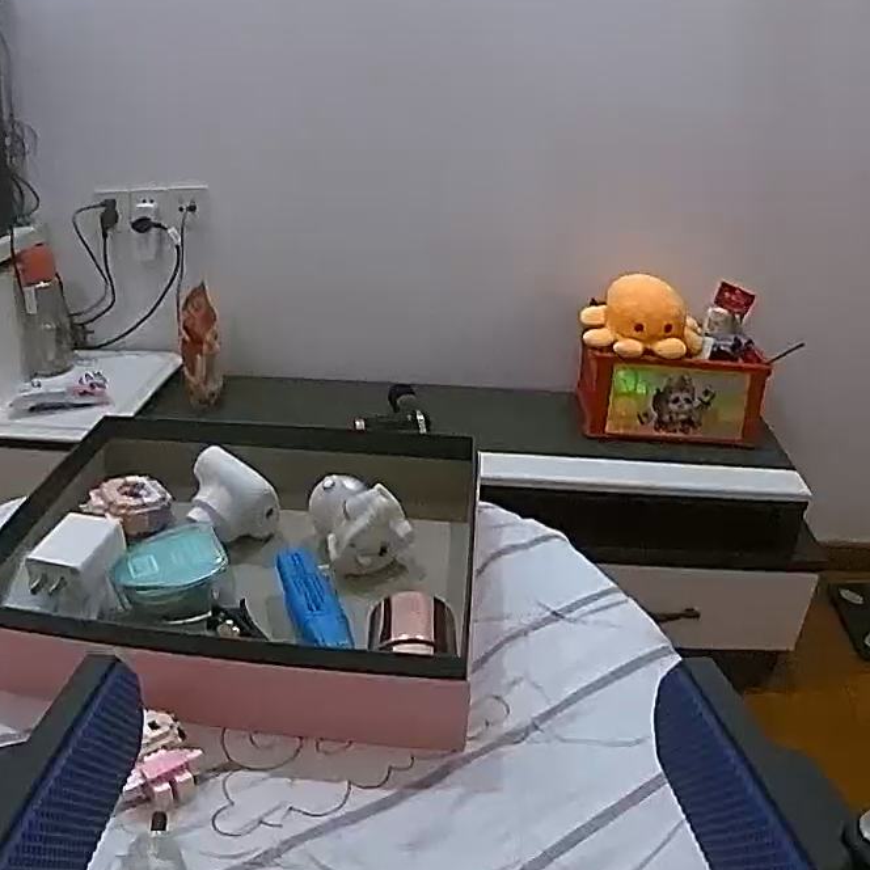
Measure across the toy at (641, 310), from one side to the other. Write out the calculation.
True span ≈ 14.1 cm
Edges: (640, 356), (643, 274)
Span in the image = √((643 - 640)² + (356 - 274)²) = 82 px
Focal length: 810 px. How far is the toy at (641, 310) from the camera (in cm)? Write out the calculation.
Distance from the camera = focal length × true span / span in the image = 810 × 14.1 / 82 = 139.3 cm
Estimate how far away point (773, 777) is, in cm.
8.2
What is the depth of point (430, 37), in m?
1.321
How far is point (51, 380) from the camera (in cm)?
148.4
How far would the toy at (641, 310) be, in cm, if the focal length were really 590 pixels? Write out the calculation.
Distance from the camera = focal length × true span / span in the image = 590 × 14.1 / 82 = 101.5 cm
